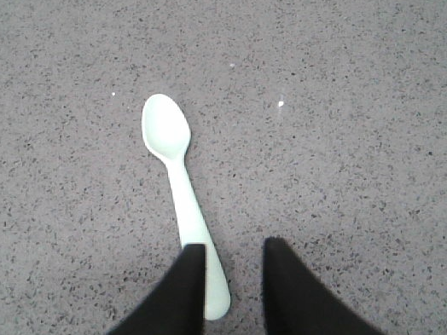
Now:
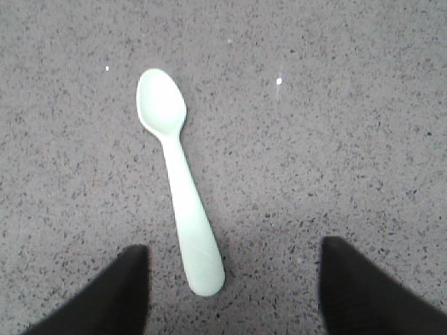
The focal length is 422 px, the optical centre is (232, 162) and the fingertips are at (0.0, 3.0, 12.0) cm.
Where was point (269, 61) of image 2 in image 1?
[271, 84]
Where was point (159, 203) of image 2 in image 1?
[165, 226]
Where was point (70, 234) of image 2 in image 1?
[77, 259]
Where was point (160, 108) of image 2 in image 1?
[165, 133]
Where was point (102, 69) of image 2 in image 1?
[109, 95]
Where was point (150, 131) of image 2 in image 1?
[156, 156]
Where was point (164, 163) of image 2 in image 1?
[169, 187]
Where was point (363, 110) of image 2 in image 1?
[364, 131]
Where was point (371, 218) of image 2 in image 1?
[375, 239]
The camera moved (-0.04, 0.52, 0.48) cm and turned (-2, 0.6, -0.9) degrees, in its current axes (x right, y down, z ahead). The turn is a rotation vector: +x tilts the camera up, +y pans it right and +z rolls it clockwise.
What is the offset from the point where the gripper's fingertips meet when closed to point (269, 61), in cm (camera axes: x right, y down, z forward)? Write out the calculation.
Same point in image 1: (271, 84)
Lens distortion: small
Without the rotation = (271, 84) rotated by (2, -0.6, 0.9) degrees = (268, 69)
Shift in y = 69 - 61 = 8 px, too small to triangulate
Estimated depth: about 33.2 cm
Right of the camera = (x - centre x) * depth / focal length = (269 - 232) * 33.2 / 422 = 2.9 cm
Down from the camera = (y - centre y) * depth / focal length = (61 - 162) * 33.2 / 422 = -7.9 cm
Offset = (right, down, depth) - fingertips = (2.9, -7.9, 33.2) - (0.0, 3.0, 12.0) = (2.9, -10.9, 21.2) cm
Would the fingertips close on that exact spot? no
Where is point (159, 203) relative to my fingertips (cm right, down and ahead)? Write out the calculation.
Same point in image 1: (165, 226)
Lens distortion: small
Without the rotation = (165, 226) rotated by (2, -0.6, 0.9) degrees = (160, 210)
Shift in y = 210 - 203 = 7 px, too small to triangulate
Estimated depth: about 27.7 cm
Right of the camera = (x - centre x) * depth / focal length = (159 - 232) * 27.7 / 422 = -4.8 cm
Down from the camera = (y - centre y) * depth / focal length = (203 - 162) * 27.7 / 422 = 2.7 cm
Offset = (right, down, depth) - fingertips = (-4.8, 2.7, 27.7) - (0.0, 3.0, 12.0) = (-4.8, -0.3, 15.7) cm
Would the fingertips close on that exact spot? no
